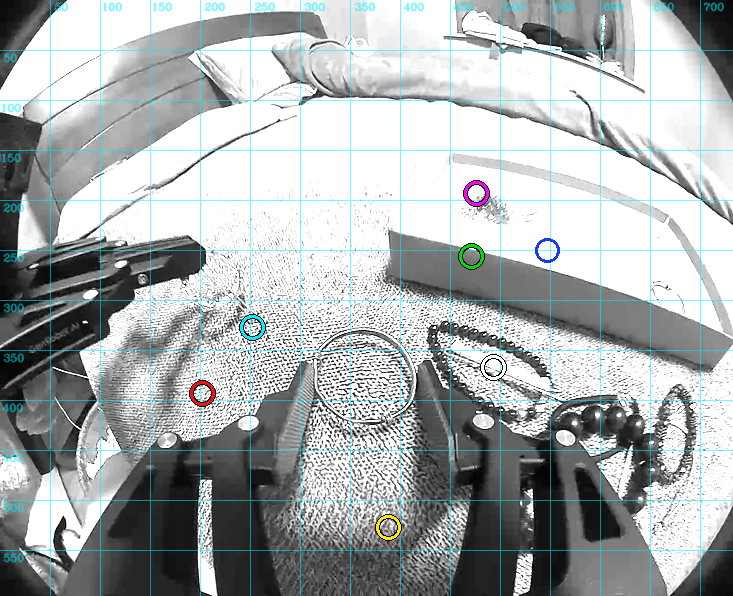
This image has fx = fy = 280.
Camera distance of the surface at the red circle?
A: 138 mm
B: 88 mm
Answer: A
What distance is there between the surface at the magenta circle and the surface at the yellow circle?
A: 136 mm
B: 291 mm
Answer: B
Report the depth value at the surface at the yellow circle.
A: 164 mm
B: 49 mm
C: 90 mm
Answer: C
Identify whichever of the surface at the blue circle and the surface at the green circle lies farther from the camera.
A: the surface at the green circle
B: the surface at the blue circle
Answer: B
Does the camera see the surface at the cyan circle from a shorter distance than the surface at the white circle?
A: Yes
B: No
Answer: B
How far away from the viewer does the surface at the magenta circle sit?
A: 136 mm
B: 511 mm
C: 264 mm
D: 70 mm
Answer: C
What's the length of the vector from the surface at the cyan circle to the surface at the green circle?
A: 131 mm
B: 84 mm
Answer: A
